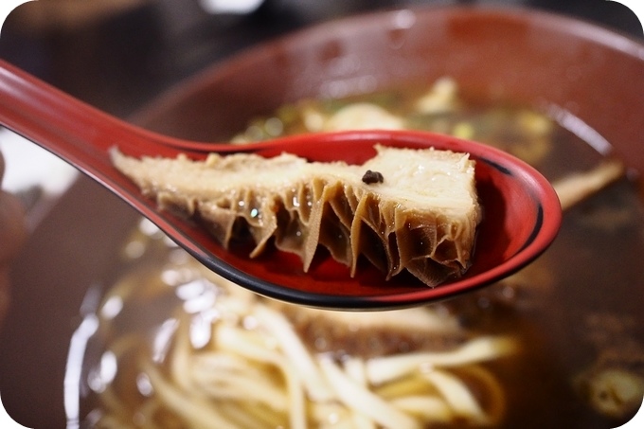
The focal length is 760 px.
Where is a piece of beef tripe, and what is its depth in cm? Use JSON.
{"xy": [330, 205], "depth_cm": 12.1}
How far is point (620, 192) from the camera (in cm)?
16.5
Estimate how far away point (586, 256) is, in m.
0.158
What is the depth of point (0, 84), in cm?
13.6
